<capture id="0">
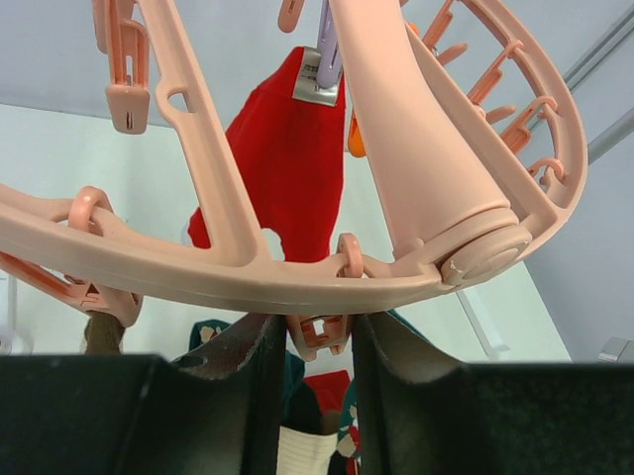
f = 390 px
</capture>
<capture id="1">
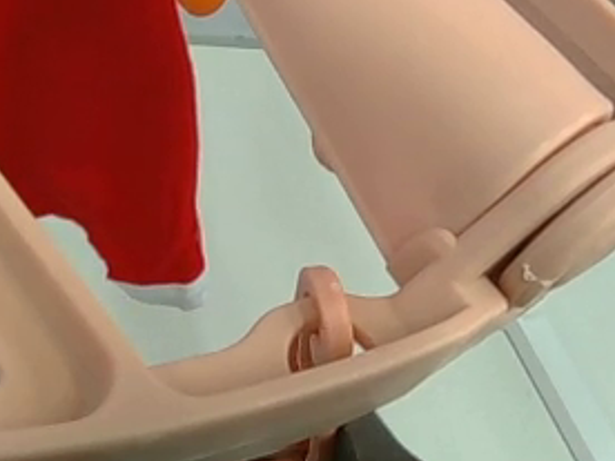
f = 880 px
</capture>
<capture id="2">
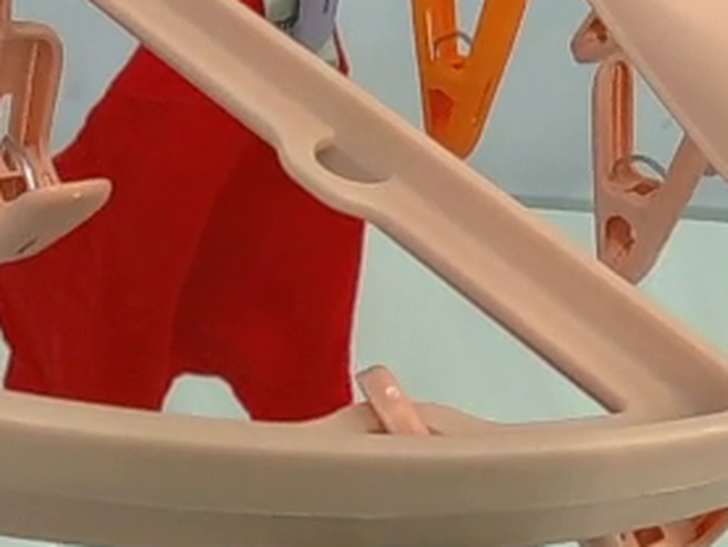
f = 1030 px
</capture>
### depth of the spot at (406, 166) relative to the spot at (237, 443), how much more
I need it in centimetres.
approx. 3.9 cm

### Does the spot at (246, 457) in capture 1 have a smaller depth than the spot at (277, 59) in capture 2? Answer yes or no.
yes

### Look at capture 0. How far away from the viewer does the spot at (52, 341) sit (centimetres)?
approx. 44.4 cm

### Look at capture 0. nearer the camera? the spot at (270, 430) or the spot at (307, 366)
the spot at (270, 430)

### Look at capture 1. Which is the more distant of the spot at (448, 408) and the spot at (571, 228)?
the spot at (448, 408)

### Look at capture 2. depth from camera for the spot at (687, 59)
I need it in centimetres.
approx. 16.5 cm

